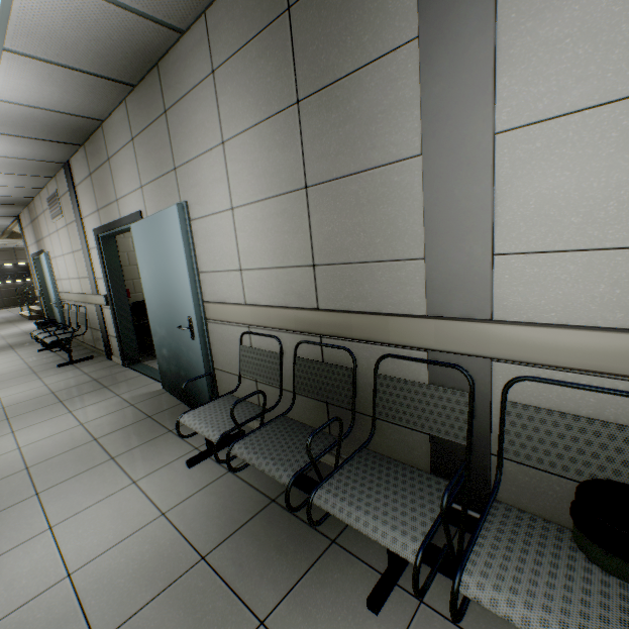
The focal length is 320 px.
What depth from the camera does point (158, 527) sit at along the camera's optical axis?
1.98 meters

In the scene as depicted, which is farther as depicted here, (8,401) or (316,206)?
(8,401)

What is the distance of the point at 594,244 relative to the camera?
1.19 meters

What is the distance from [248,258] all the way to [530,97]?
1934 millimetres

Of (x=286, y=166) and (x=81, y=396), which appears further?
(x=81, y=396)

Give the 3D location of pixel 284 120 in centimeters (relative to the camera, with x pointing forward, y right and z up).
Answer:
(204, -19, 122)

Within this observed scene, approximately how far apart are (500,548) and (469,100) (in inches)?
67.8

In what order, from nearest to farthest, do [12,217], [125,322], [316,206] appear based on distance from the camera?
[316,206]
[125,322]
[12,217]

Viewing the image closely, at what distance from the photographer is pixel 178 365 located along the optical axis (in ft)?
11.4

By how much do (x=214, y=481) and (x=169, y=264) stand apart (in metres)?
1.96

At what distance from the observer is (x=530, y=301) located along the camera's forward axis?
4.46 feet

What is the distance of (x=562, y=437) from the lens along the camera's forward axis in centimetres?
129

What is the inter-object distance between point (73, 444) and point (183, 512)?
67.1 inches

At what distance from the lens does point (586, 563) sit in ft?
3.51

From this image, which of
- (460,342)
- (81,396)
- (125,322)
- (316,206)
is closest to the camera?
(460,342)

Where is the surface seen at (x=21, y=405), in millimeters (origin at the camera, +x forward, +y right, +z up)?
(4075, -3694, -1149)

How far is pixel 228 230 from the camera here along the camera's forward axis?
2666mm

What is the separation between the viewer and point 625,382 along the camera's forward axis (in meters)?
1.21

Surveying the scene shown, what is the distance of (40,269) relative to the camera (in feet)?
29.3

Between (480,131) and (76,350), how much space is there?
7882 mm

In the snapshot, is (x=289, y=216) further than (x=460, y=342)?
Yes

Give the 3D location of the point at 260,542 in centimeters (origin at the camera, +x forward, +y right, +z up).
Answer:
(180, -30, -127)

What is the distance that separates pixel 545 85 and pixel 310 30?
1.28 meters
